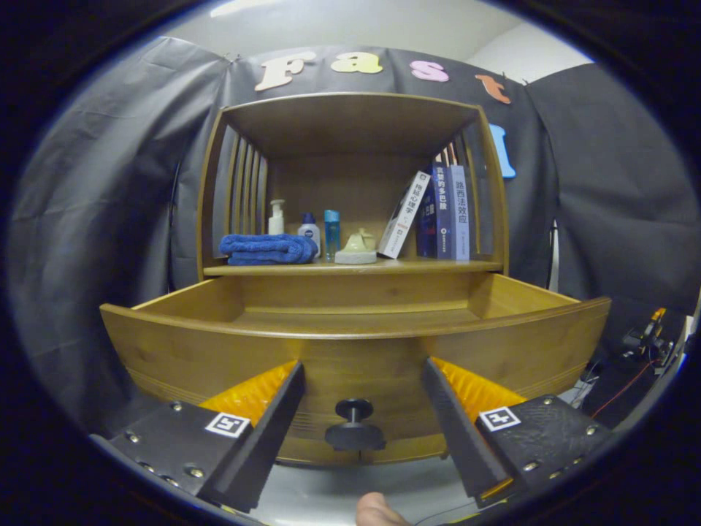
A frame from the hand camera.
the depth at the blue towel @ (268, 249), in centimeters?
40.8
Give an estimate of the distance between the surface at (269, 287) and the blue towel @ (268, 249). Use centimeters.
10.4
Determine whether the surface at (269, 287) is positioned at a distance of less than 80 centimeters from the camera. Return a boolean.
true
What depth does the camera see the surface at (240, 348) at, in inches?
5.4
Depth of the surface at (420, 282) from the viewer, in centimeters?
46.3
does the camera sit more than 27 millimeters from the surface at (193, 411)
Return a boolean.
true
